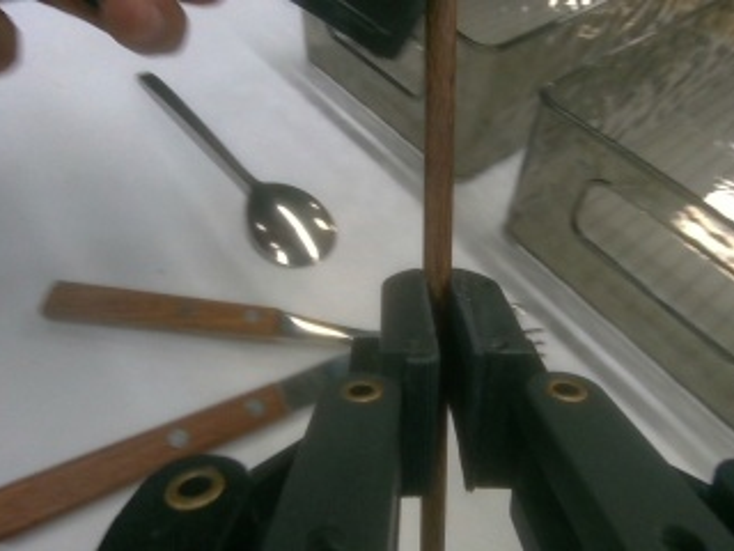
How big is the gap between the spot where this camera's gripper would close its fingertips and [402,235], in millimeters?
132

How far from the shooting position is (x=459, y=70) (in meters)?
0.21

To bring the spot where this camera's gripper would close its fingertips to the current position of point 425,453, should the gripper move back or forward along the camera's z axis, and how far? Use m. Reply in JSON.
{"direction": "back", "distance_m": 0.040}

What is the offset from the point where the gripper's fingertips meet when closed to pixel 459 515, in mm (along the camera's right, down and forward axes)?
(18, 76, 58)

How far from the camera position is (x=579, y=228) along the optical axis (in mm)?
199

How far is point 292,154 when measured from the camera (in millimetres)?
274

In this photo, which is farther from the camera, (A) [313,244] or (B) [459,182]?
(B) [459,182]

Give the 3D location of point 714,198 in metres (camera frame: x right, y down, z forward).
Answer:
(0.185, -0.041, 0.254)

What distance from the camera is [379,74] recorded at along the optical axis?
0.27m

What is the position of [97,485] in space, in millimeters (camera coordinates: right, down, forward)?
(-88, 69, 166)

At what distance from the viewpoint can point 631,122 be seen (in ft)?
0.87

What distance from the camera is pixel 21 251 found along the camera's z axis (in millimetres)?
234

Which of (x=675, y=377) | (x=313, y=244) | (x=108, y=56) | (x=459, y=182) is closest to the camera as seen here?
(x=675, y=377)

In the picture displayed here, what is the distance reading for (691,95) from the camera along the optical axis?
0.30m

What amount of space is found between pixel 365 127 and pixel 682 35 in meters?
0.16

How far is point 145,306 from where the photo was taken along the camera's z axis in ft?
0.68

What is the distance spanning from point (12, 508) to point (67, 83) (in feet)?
0.81

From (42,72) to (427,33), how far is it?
0.32m

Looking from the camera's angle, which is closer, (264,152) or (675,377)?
(675,377)

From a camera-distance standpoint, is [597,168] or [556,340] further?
[556,340]

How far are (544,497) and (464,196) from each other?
0.21 metres

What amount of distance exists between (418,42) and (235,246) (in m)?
0.13

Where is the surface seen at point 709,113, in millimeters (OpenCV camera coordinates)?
(212, -100, 295)

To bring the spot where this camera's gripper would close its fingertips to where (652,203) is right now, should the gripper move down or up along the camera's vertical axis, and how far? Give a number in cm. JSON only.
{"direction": "up", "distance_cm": 3.1}

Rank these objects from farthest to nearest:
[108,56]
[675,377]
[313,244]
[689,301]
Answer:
[108,56] > [313,244] > [675,377] > [689,301]

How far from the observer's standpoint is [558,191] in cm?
19.7

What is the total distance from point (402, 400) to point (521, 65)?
0.19 meters
